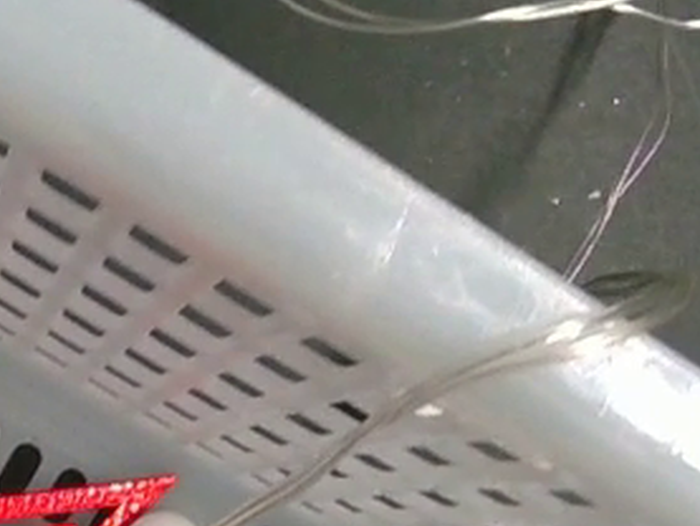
Which sits further from the lens, the point at (539,97) or the point at (317,395)? Format: JSON
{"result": "point at (539,97)"}
What's the z-distance of the point at (221,216) from the camera (mm)? Format: JSON
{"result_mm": 86}
Can you estimate how far the point at (537,350) is from the point at (317,395) (mm)? Format: JSON
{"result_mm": 31}
Can you tell me whether the point at (537,350) or the point at (420,481) is closer to the camera? Format: JSON
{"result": "point at (537,350)"}
How far off is the point at (387,173) from the point at (221,216) (mm)? Format: JSON
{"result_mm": 15}
What's the camera depth reading for the point at (387,173) (mm)? Format: JSON
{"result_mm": 90}
depth of the point at (557,524)
(Unit: mm) Format: JSON
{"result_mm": 119}
